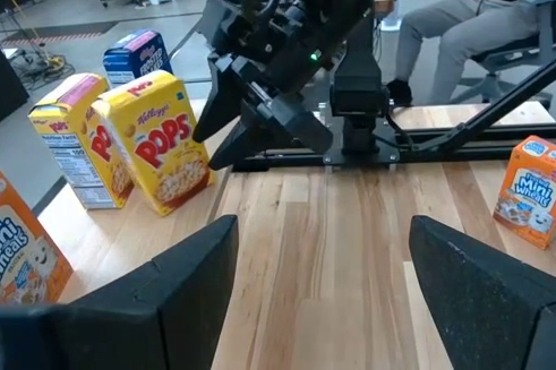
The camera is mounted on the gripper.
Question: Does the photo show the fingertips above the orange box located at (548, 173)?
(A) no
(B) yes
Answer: A

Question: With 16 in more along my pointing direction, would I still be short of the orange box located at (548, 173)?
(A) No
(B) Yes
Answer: A

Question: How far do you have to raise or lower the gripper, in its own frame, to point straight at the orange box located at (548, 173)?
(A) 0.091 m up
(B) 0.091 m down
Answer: B

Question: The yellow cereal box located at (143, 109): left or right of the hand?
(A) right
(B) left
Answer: B

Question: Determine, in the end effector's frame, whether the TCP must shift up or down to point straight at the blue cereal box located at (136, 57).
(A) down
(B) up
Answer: B

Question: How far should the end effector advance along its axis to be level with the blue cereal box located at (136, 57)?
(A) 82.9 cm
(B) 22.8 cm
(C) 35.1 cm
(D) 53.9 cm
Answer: C

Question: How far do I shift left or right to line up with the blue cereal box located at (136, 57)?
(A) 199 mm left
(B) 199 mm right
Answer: A

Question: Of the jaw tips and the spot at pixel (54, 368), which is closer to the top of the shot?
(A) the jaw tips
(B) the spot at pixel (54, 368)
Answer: A

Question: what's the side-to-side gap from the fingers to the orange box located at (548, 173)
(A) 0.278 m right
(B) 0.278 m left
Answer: A

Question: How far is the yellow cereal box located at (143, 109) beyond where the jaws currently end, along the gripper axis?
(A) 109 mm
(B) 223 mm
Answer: B

